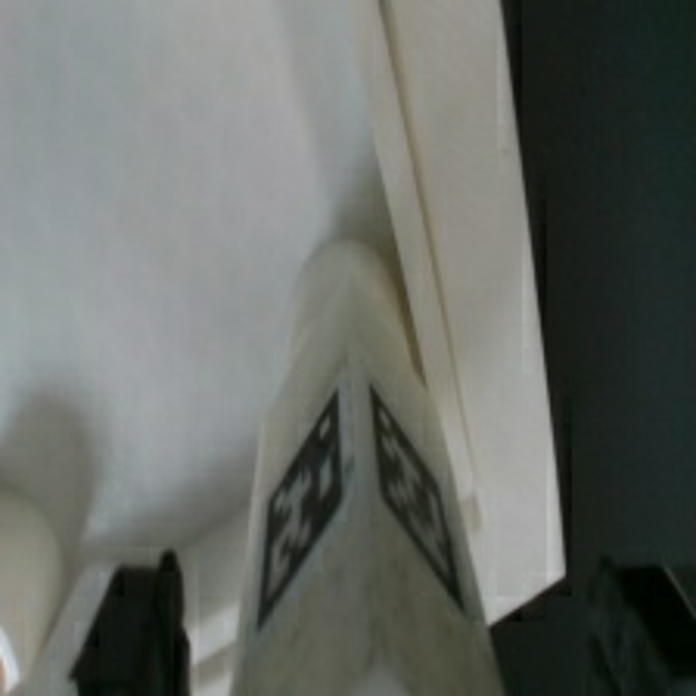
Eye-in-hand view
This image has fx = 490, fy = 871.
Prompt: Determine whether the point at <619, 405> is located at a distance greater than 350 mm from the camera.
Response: No.

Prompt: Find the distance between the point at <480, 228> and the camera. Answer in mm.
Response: 111

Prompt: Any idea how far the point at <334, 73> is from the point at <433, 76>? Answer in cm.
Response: 3.3

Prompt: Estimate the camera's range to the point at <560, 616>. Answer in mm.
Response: 177

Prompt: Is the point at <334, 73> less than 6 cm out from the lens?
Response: No.

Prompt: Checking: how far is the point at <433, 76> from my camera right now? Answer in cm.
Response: 10.2

